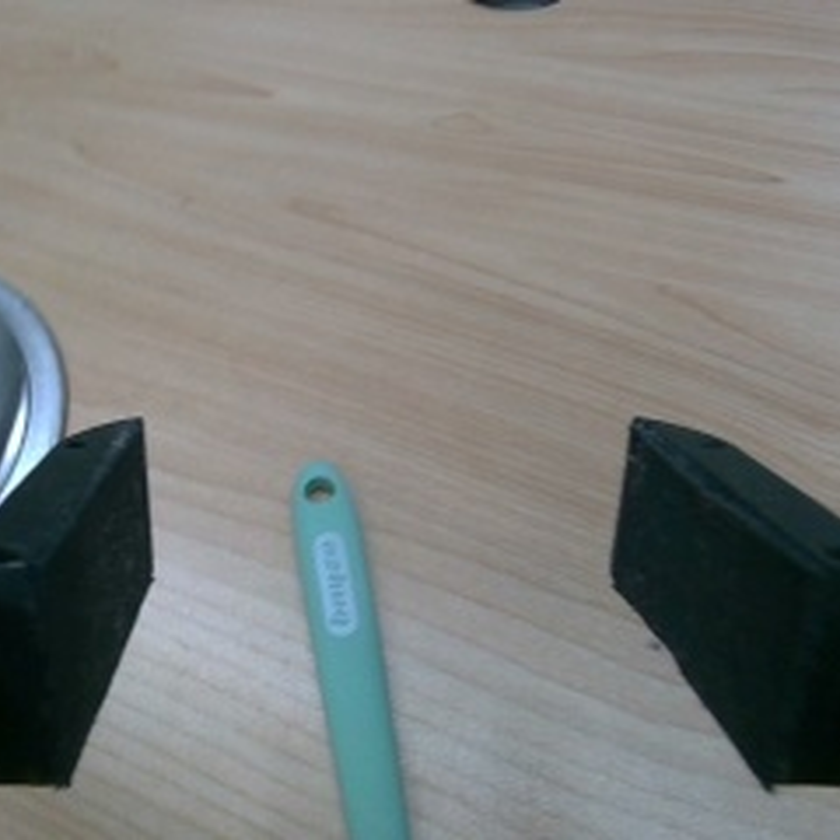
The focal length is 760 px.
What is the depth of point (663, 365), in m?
0.198
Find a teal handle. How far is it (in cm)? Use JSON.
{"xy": [323, 516], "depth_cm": 17.6}
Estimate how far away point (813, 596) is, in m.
0.068
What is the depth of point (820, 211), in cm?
22.2
